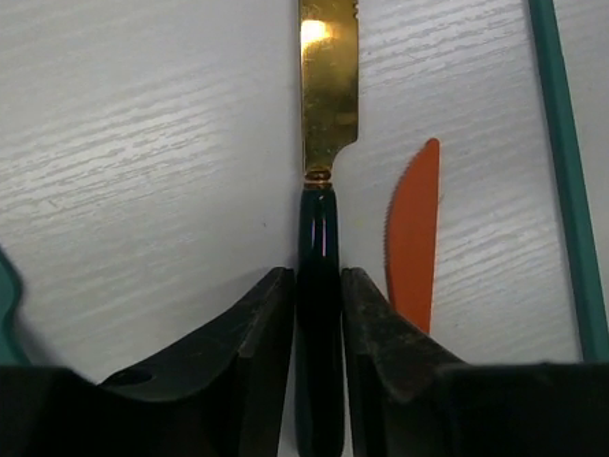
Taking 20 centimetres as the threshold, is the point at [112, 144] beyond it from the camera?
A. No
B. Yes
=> A
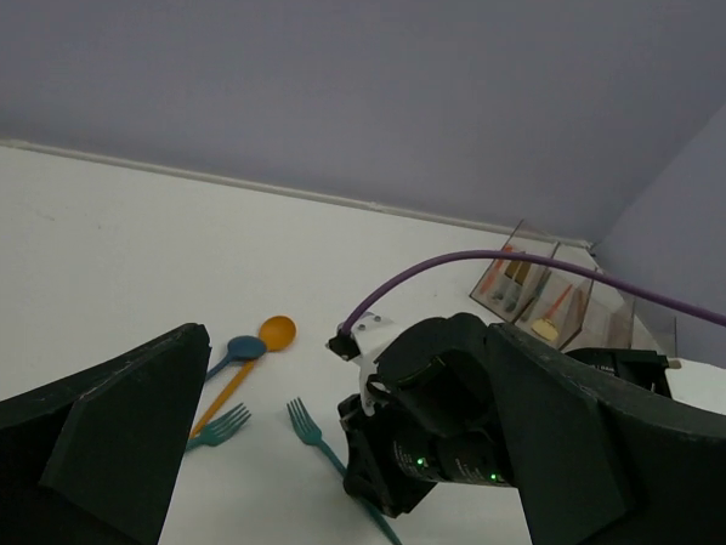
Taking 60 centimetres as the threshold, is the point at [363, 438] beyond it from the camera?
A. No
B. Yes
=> A
